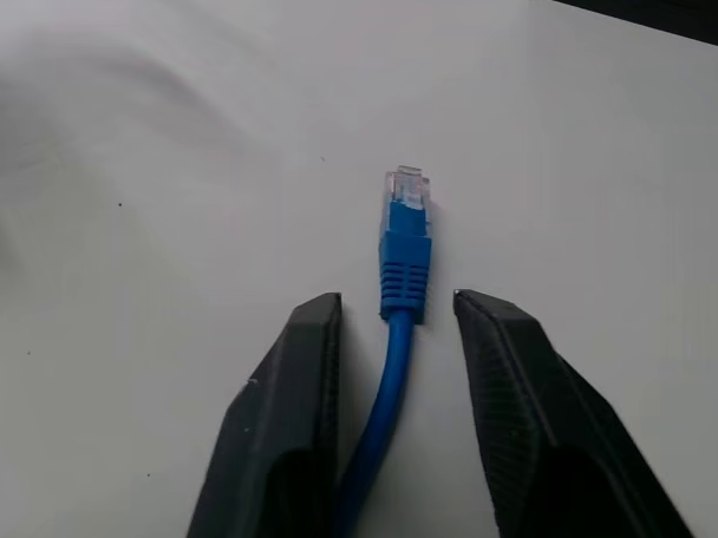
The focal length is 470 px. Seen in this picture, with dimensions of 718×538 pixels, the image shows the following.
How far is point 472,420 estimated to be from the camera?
0.090 meters

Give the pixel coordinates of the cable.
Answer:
(403,255)

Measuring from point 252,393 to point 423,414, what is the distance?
3.7cm

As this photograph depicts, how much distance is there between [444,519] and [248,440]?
3.9 centimetres

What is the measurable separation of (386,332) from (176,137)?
95mm

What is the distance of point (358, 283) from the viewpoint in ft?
0.359

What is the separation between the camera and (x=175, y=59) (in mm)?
173

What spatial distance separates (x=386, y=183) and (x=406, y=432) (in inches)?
2.64

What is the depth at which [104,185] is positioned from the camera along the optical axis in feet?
0.430

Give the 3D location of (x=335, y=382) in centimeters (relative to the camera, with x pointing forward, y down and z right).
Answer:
(7.6, 1.9, -0.4)

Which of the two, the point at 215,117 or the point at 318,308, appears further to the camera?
the point at 215,117

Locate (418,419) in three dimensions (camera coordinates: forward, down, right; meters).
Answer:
(0.090, 0.029, 0.011)

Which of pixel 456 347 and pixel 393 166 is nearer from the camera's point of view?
pixel 456 347

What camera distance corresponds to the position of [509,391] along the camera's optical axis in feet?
0.222

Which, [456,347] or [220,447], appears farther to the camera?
[456,347]

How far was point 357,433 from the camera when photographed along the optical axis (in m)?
0.087

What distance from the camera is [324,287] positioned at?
10.9 centimetres

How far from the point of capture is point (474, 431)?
0.290 ft
